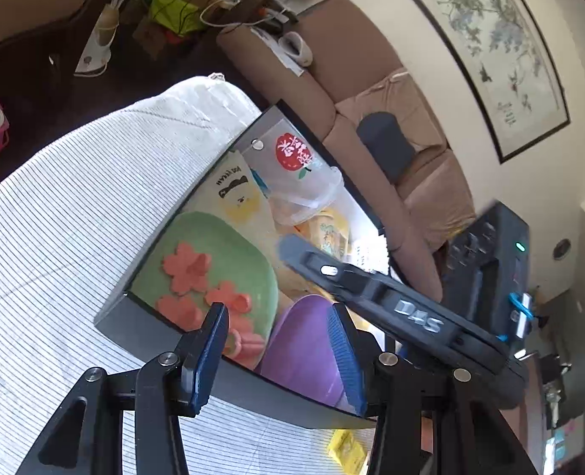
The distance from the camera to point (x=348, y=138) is 1.100 meters.
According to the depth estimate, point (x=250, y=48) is 0.784 meters from the camera.
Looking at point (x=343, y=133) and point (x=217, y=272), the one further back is point (x=343, y=133).
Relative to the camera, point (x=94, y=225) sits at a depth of 0.184 meters.
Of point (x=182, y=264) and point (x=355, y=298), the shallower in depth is point (x=355, y=298).
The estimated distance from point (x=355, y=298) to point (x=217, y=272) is 0.139 meters.
